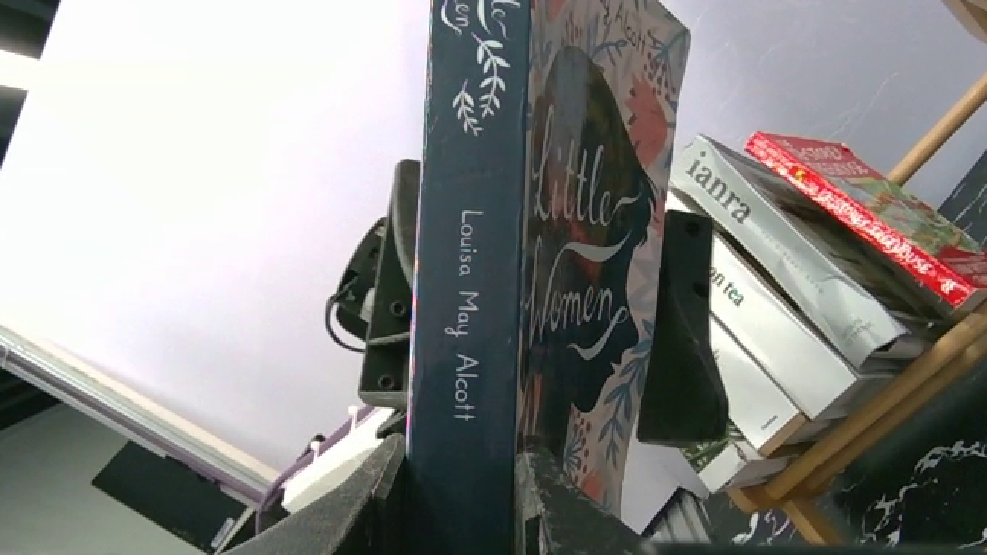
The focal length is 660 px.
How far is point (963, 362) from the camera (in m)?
0.48
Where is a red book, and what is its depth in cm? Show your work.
Position in the image: (923, 244)
Opposite edges: (767, 132), (986, 296)
Size in the image = √((986 − 767)² + (296 − 132)²) = 274 px
Real size ≈ 19.4 cm
Depth = focal length × real size / size in the image = 660 × 19.4 / 274 = 46.7 cm
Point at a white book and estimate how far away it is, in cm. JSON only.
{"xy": [842, 290], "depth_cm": 43.3}
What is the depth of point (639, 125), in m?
0.20
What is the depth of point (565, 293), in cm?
17.9
